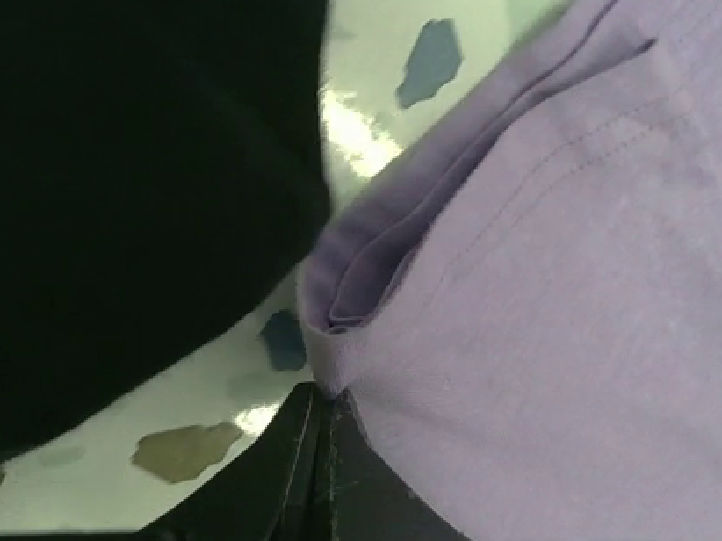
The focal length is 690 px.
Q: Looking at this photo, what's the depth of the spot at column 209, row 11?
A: 139 mm
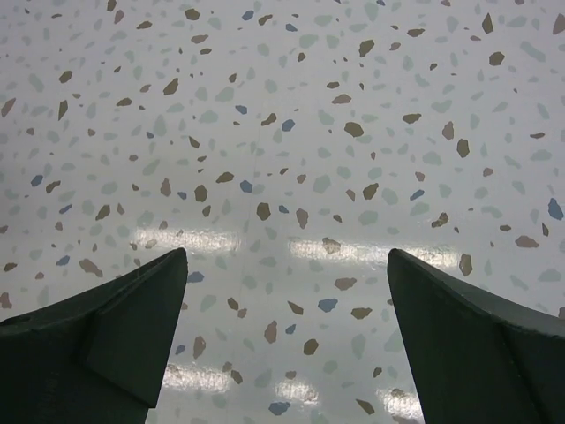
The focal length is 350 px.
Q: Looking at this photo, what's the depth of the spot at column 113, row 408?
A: 88 mm
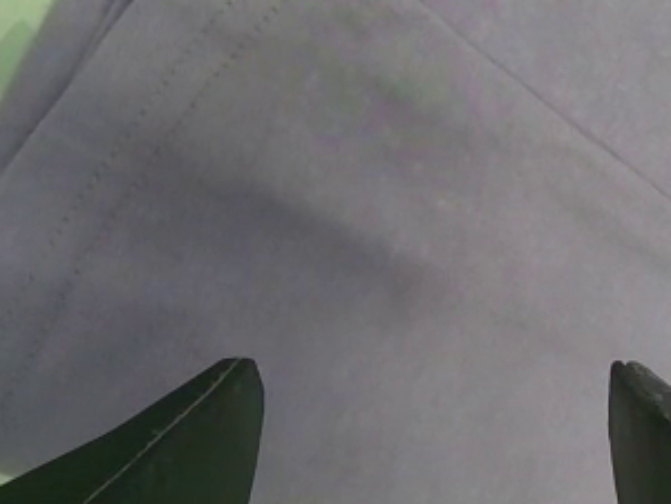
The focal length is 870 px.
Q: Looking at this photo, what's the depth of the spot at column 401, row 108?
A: 184 mm
